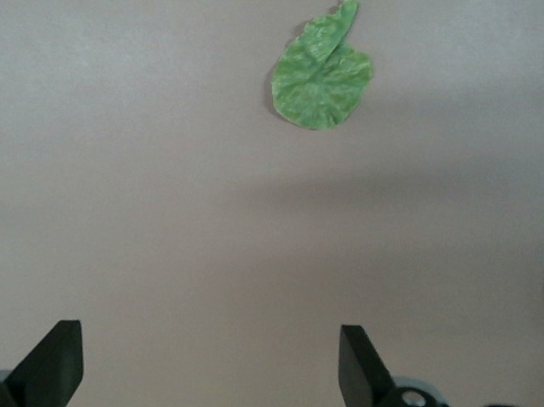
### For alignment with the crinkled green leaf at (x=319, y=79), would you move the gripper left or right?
right

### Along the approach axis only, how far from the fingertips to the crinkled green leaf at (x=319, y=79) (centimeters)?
35.6 cm

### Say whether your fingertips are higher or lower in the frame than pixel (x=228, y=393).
higher

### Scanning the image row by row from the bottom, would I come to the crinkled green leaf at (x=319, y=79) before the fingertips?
no

